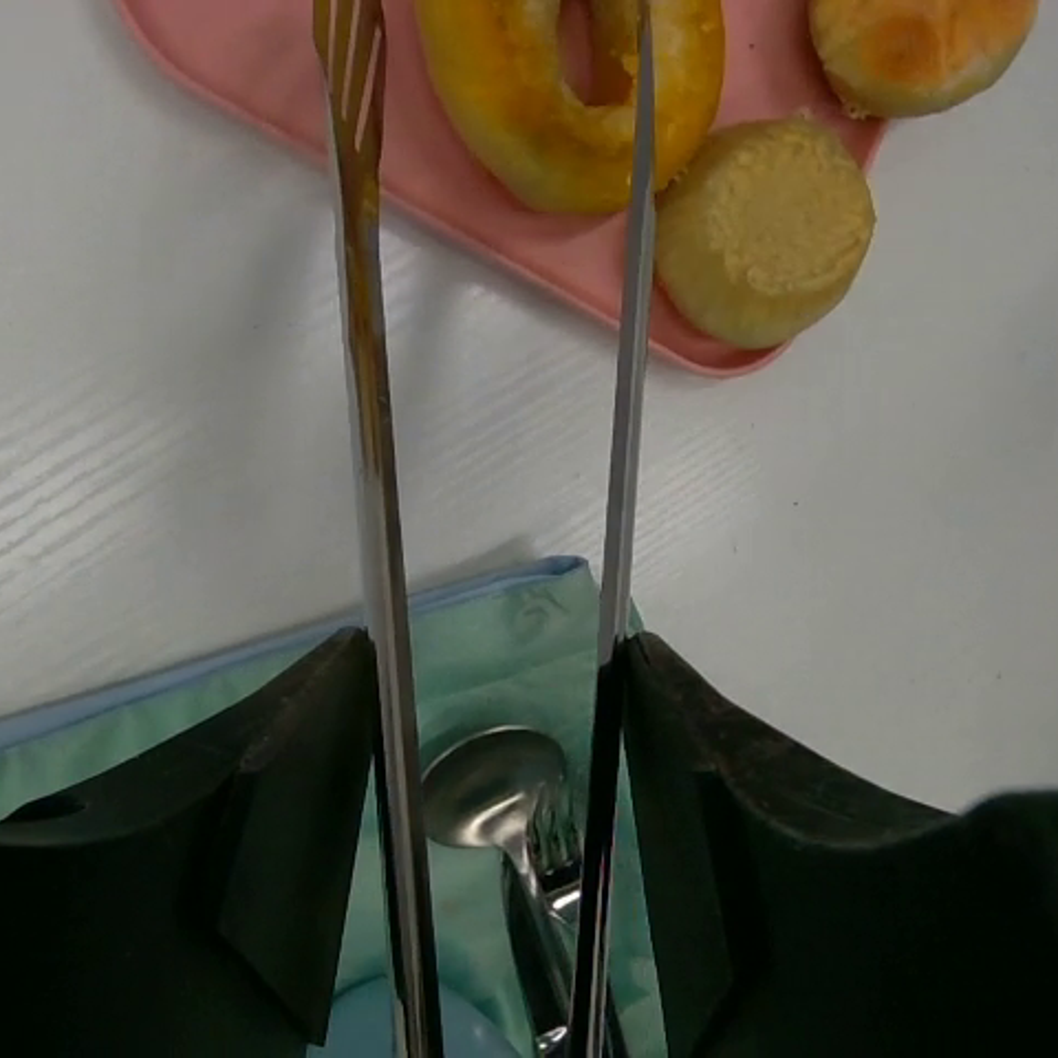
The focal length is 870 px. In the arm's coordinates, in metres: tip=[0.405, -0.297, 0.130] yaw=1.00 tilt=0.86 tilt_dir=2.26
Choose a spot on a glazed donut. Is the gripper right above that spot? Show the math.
Glazed donut: pixel (558, 148)
Where the gripper would land: (388, 568)
Offset right in the picture ≈ 0.039 m
Offset up in the picture ≈ 0.111 m
Picture right, in the arm's axes = (cos(yaw), sin(yaw)) = (cos(1.00), sin(1.00)) = (0.540, 0.841)
Picture up, in the arm's axes = (-sin(yaw), cos(yaw)) = (-0.841, 0.540)
Move = offset right * picture right + offset up * picture up = 0.039 * (0.540, 0.841) + 0.111 * (-0.841, 0.540) = (-0.072, 0.093) m
Target = tip + move = (0.405, -0.297) + (-0.072, 0.093) = (0.333, -0.204) m
Distance to move = sqrt((-0.072)^2 + 0.093^2) = 0.118 m
Lined up (within 0.02 m)? 0.118 >= 0.02, so no
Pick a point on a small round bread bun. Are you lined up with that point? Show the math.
Small round bread bun: pixel (770, 214)
Where the gripper would land: (388, 568)
Offset right in the picture ≈ 0.100 m
Offset up in the picture ≈ 0.099 m
Picture right, in the arm's axes = (cos(yaw), sin(yaw)) = (cos(1.00), sin(1.00)) = (0.540, 0.841)
Picture up, in the arm's axes = (-sin(yaw), cos(yaw)) = (-0.841, 0.540)
Move = offset right * picture right + offset up * picture up = 0.100 * (0.540, 0.841) + 0.099 * (-0.841, 0.540) = (-0.029, 0.138) m
Target = tip + move = (0.405, -0.297) + (-0.029, 0.138) = (0.376, -0.159) m
Distance to move = sqrt((-0.029)^2 + 0.138^2) = 0.141 m
Lined up (within 0.02 m)? 0.141 >= 0.02, so no
